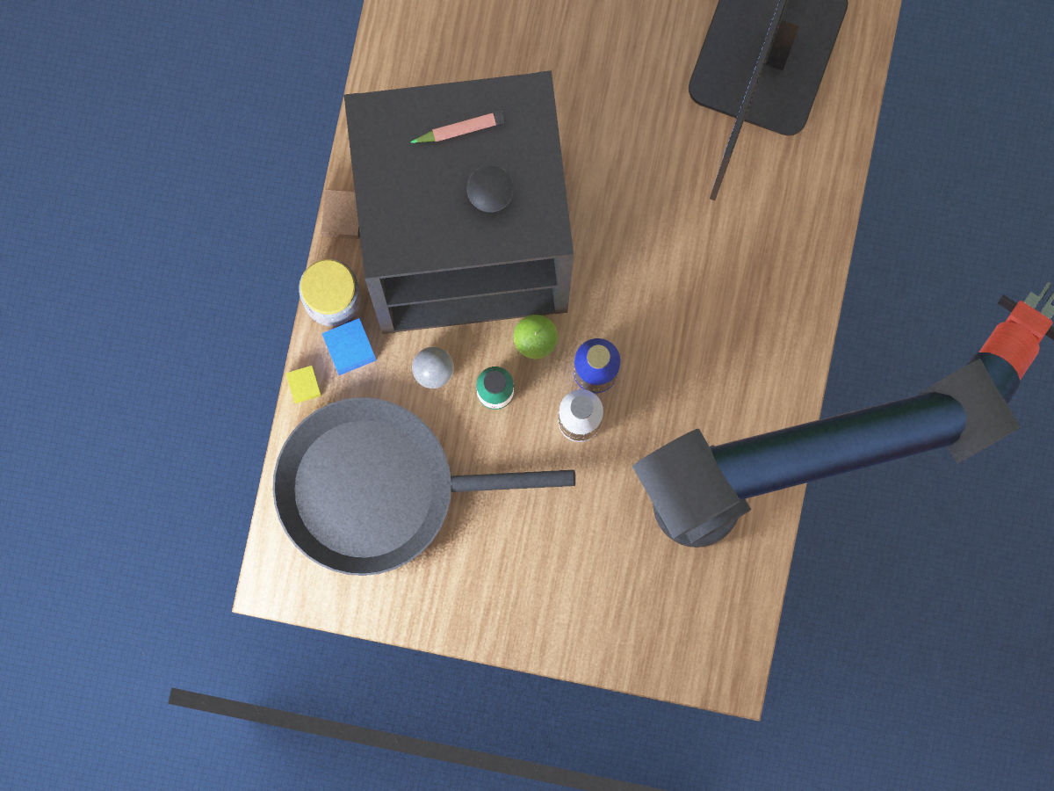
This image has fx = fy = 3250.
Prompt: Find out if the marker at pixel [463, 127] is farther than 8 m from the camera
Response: no

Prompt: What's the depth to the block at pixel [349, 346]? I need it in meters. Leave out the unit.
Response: 4.4

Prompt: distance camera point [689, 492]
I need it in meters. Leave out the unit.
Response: 3.7

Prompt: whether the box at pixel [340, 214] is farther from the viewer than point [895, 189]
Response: no

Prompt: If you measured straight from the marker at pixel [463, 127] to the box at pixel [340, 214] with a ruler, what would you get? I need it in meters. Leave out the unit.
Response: 0.5

